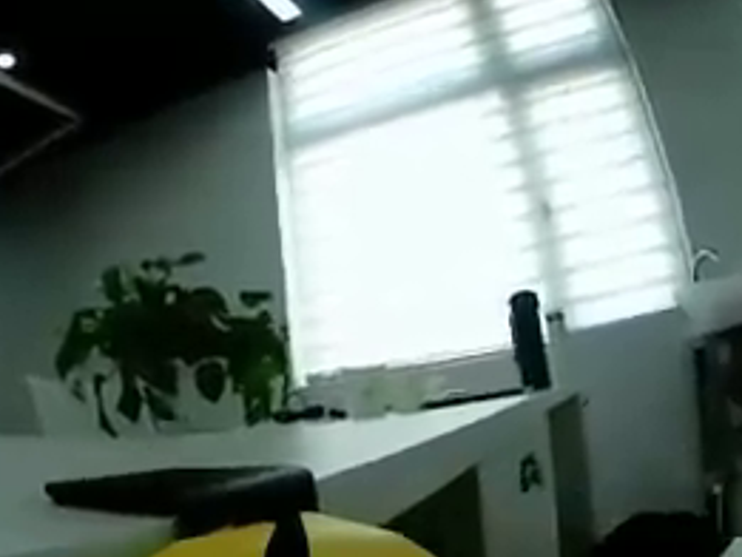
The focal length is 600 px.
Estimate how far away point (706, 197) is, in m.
1.970
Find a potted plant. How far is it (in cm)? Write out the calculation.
Location: (157, 331)
Opposite edges: (56, 351), (283, 333)
Apparent span = √((283 - 56)² + (351 - 333)²) = 228 px
Physical span ≈ 40.6 cm
Depth = focal length × physical span / apparent span = 600 × 40.6 / 228 = 106.8 cm
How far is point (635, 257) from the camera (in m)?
2.115
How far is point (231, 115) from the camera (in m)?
3.425
